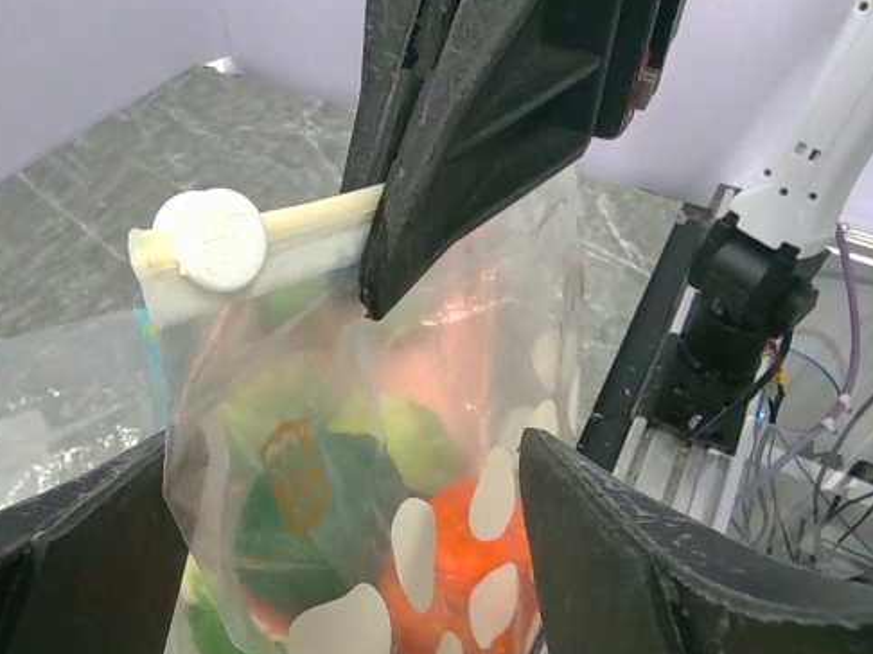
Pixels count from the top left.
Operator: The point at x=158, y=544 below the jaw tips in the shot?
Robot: Yes
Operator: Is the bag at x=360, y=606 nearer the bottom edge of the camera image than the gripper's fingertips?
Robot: Yes
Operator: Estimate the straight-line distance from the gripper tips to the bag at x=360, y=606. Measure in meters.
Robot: Roughly 0.05 metres
